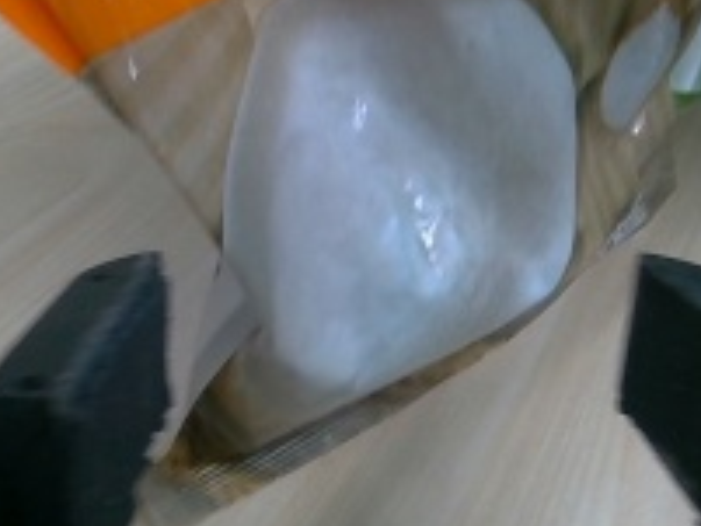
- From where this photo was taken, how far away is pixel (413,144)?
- 4.9 inches.
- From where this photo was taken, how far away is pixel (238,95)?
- 4.5 inches.
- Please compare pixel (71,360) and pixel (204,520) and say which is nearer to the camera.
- Pixel (71,360).
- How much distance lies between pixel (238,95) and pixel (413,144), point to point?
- 1.2 inches.
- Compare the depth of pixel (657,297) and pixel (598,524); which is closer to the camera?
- Pixel (657,297).
